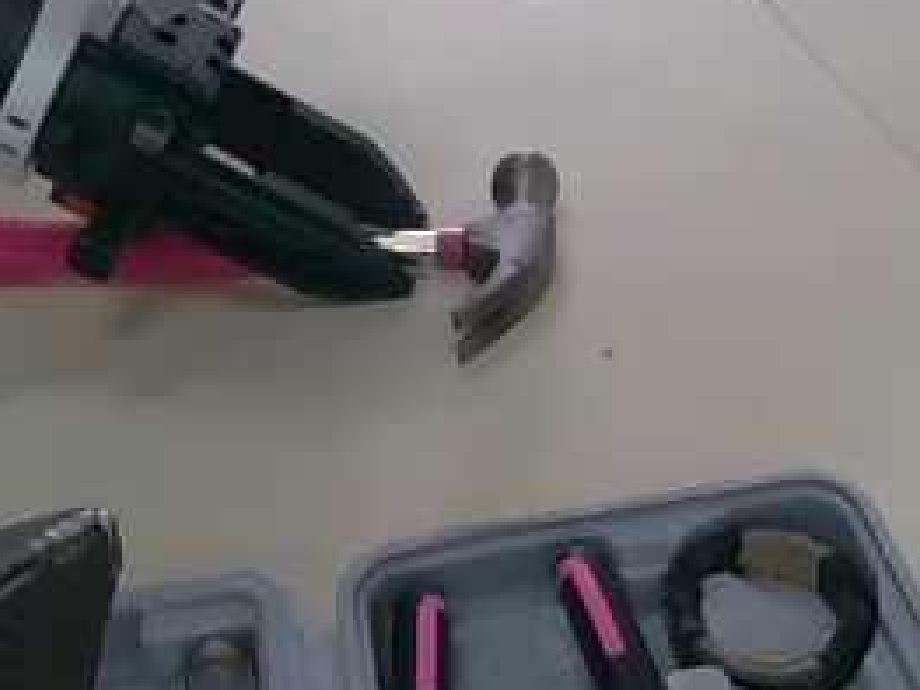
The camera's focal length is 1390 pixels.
<question>Does the black tape roll at (760, 555) stretch wider than 110 mm?</question>
<answer>no</answer>
